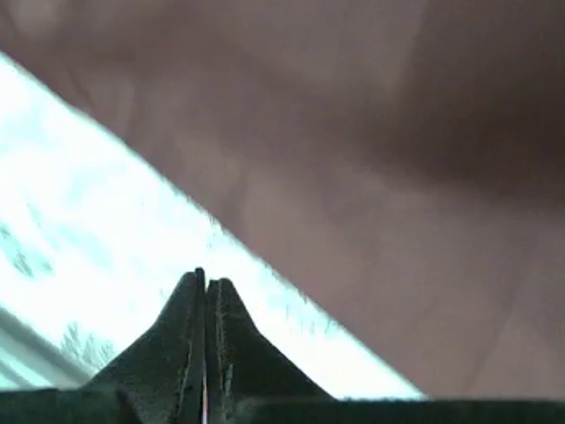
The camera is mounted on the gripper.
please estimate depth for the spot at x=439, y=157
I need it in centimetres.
17 cm
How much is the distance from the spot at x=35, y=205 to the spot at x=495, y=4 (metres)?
0.19 m
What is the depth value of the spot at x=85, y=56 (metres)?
0.21 m
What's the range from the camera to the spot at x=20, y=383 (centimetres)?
32 cm
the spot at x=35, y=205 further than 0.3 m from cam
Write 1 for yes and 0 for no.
0
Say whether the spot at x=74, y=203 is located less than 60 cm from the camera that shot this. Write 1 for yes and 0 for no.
1
